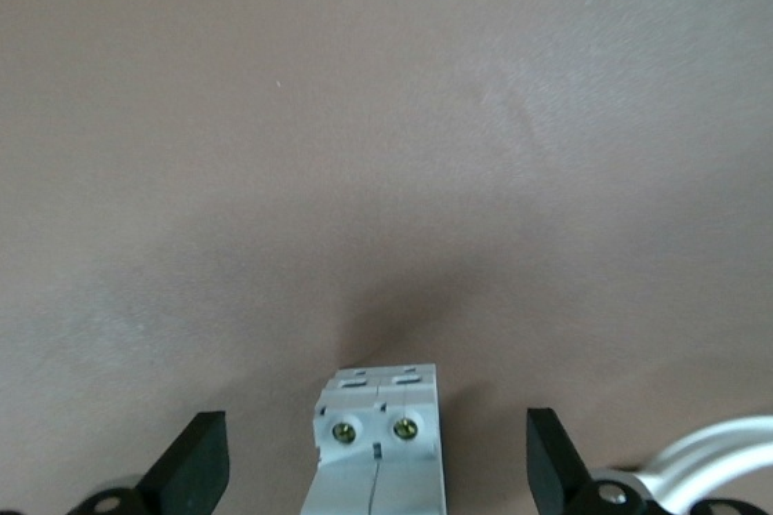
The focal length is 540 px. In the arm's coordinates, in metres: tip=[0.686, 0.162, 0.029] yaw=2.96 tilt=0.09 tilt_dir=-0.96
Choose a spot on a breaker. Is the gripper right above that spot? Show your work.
Breaker: at (378, 460)
Where the gripper would land: (376, 421)
Gap right in the image ≈ 0.001 m
Gap up in the image ≈ -0.008 m
Image right, in the arm's axes = (cos(yaw), sin(yaw)) = (cos(2.96), sin(2.96)) = (-0.984, 0.181)
Image up, in the arm's axes = (-sin(yaw), cos(yaw)) = (-0.181, -0.984)
Move = gap right × image right + gap up × image up = 0.001 × (-0.984, 0.181) + (-0.008) × (-0.181, -0.984) = (0.000, 0.008) m
New position = tip + move = (0.686, 0.162) + (0.000, 0.008) = (0.686, 0.170) m
Distance to move = √(0.000² + 0.008²) = 0.008 m
Lined up (within 0.02 m)? 0.008 < 0.02, so yes
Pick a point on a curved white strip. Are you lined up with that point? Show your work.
Curved white strip: at (754, 453)
Where the gripper would land: (376, 421)
Gap right in the image ≈ 0.126 m
Gap up in the image ≈ -0.020 m
Image right, in the arm's axes = (cos(yaw), sin(yaw)) = (cos(2.96), sin(2.96)) = (-0.984, 0.181)
Image up, in the arm's axes = (-sin(yaw), cos(yaw)) = (-0.181, -0.984)
Move = gap right × image right + gap up × image up = 0.126 × (-0.984, 0.181) + (-0.020) × (-0.181, -0.984) = (-0.120, 0.042) m
New position = tip + move = (0.686, 0.162) + (-0.120, 0.042) = (0.566, 0.204) m
Distance to move = √((-0.120)² + 0.042²) = 0.127 m
Lined up (within 0.02 m)? 0.127 ≥ 0.02, so no
